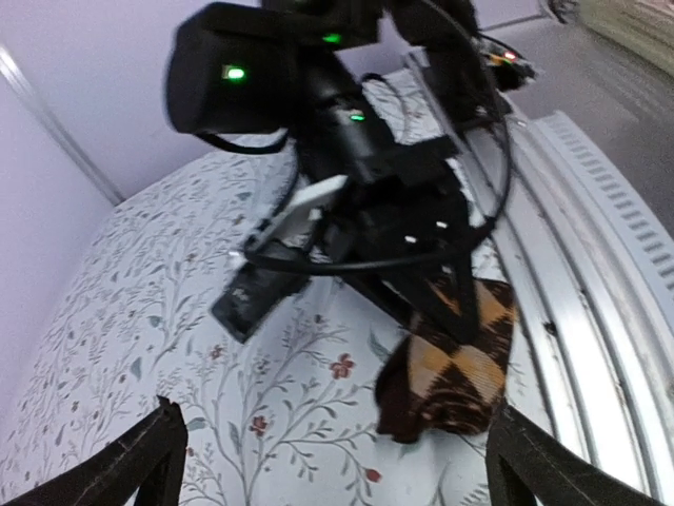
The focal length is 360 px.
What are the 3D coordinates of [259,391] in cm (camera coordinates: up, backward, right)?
(-10.6, -24.8, -5.5)

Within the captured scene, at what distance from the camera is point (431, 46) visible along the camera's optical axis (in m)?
0.35

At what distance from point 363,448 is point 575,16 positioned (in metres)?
0.69

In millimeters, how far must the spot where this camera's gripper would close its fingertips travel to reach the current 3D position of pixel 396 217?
107

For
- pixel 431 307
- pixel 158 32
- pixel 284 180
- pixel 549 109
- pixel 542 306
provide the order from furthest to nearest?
pixel 158 32
pixel 284 180
pixel 549 109
pixel 542 306
pixel 431 307

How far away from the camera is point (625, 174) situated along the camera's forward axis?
0.727ft

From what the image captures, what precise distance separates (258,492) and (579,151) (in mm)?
366

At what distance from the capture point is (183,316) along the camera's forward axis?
0.34 meters

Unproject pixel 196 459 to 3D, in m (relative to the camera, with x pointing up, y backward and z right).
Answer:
(-0.159, -0.226, -0.104)

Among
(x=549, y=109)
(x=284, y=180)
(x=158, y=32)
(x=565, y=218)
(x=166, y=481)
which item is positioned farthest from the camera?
(x=158, y=32)

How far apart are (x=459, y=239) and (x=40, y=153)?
0.85 meters

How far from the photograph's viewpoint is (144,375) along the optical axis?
31.2 cm

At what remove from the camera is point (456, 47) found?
0.34 meters

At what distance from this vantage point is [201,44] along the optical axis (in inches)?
5.76

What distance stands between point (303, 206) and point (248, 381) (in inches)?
6.13

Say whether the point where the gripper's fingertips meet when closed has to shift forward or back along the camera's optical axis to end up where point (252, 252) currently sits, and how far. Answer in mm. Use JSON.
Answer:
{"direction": "forward", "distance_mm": 61}

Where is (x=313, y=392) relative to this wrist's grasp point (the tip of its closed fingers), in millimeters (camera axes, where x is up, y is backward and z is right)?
(-46, -136, -14)

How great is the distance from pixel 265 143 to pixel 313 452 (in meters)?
0.46

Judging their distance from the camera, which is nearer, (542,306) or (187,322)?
(542,306)

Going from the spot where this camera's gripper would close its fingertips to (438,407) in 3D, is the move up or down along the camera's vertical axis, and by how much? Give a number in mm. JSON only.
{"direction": "down", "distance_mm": 20}

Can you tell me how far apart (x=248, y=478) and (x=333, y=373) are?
0.10m

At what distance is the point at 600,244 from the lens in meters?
0.20

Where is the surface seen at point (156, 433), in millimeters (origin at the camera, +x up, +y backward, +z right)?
(-48, -77, -46)

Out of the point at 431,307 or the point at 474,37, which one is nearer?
the point at 431,307

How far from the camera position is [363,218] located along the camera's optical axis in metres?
0.17

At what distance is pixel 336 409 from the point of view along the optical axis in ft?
0.70

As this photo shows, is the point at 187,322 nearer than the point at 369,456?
No
